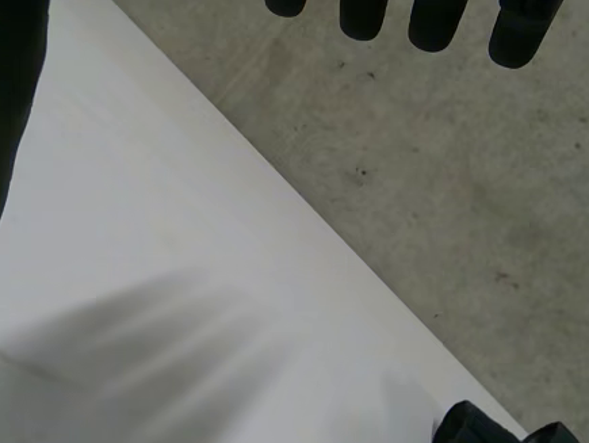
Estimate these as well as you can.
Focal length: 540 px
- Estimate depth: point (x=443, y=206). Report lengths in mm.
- 643 millimeters
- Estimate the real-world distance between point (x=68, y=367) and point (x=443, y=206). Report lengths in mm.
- 508 millimeters
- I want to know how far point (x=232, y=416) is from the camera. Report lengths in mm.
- 275 millimeters
